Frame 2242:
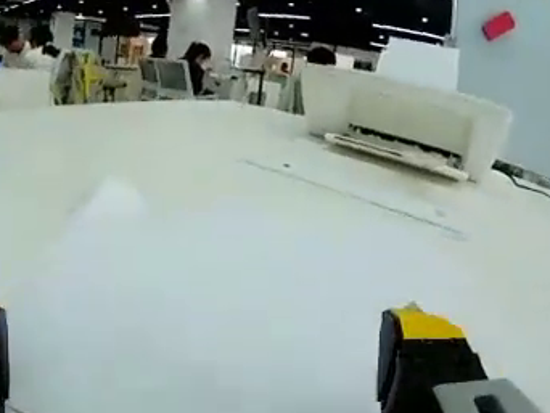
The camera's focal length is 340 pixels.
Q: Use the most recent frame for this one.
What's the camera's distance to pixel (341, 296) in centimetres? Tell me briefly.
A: It's 19.0 cm away.
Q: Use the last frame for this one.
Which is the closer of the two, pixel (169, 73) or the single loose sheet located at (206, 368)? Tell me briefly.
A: The single loose sheet located at (206, 368), by the look of it.
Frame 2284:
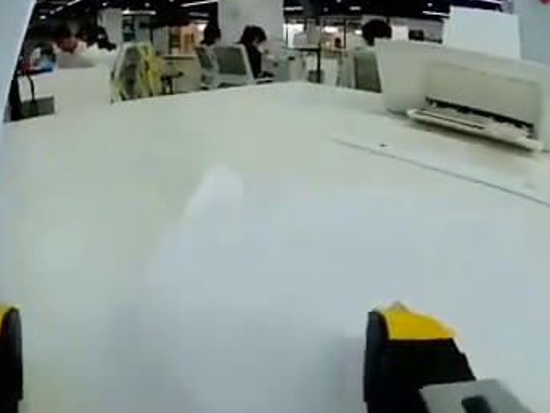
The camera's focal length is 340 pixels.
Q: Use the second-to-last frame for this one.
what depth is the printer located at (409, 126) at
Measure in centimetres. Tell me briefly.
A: I'd estimate 61.4 cm.
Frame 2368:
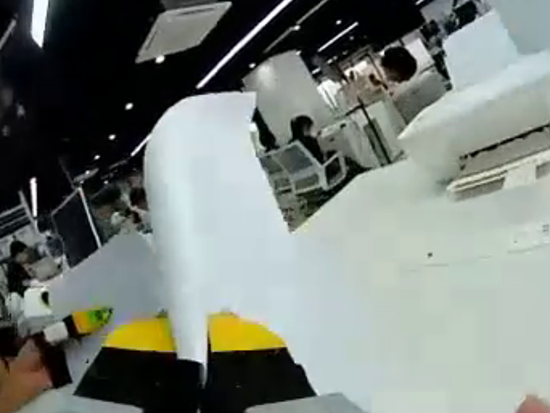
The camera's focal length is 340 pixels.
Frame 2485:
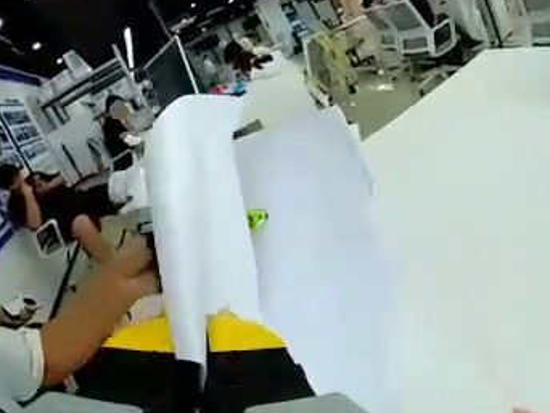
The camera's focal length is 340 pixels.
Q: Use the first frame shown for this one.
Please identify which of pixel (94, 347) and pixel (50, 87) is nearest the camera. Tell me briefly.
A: It's pixel (94, 347).
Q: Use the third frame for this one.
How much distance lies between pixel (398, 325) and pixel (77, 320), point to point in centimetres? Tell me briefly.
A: approx 39.0 cm
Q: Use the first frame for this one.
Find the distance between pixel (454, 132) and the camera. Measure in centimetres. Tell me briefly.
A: About 56.7 cm.
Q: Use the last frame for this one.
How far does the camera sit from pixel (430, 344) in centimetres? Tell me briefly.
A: Roughly 31.8 cm.
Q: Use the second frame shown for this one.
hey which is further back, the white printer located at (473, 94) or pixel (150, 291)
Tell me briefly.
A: Looks like the white printer located at (473, 94).
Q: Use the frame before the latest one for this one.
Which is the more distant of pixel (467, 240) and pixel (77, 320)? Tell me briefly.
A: I think pixel (467, 240).
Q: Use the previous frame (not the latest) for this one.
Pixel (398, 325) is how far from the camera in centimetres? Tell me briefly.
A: 39.8 cm or so.
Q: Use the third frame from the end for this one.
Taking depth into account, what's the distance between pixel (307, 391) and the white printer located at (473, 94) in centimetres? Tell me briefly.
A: Estimated: 63.9 cm.
